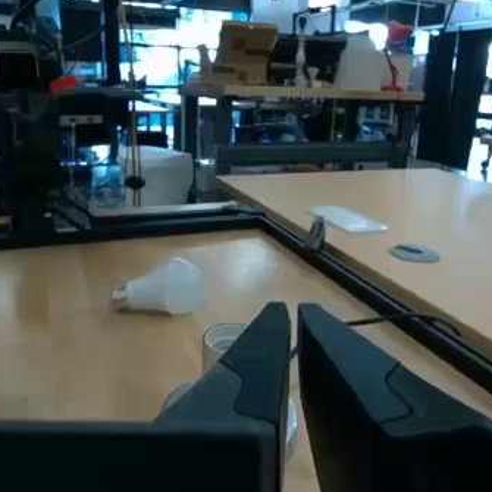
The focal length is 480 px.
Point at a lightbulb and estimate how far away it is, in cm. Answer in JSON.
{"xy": [169, 291], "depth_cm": 50.2}
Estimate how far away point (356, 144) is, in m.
2.595
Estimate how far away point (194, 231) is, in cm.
78.7
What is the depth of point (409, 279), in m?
0.617
